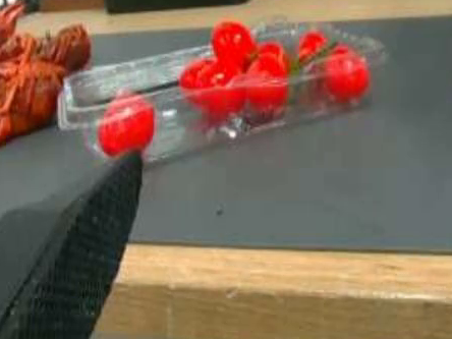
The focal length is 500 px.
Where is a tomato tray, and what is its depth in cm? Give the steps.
Pixel: (178, 121)
Opposite edges: (62, 129), (383, 49)
Span in the image = sqrt((383 - 62)**2 + (129 - 49)**2) = 331 px
Physical span ~ 20.5 cm
Distance = focal length * physical span / span in the image = 500 * 20.5 / 331 = 31.0 cm
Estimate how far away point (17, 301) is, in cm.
7.6
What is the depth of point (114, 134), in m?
0.28
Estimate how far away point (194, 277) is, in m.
0.20
